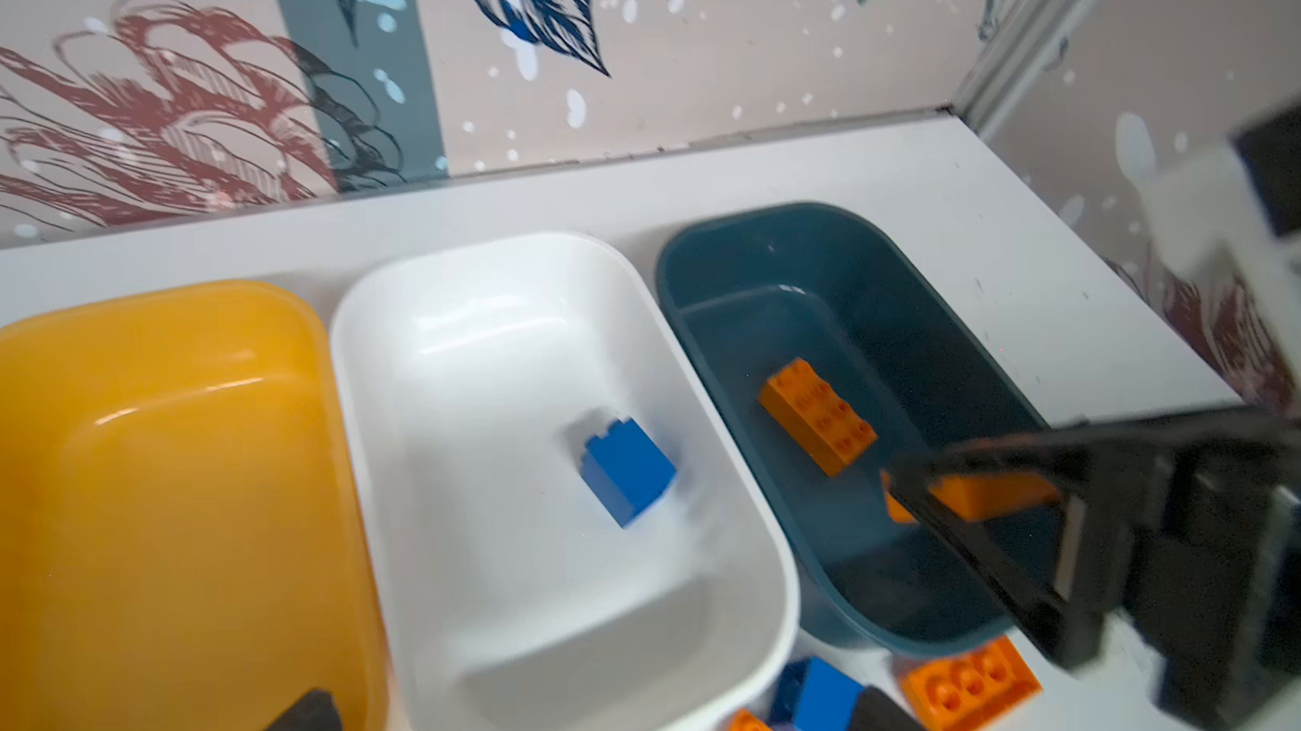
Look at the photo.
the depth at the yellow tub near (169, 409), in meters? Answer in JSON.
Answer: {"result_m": 0.289}
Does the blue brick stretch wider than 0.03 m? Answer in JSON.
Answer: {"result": true}
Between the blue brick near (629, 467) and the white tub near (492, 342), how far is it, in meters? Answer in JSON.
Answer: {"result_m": 0.123}
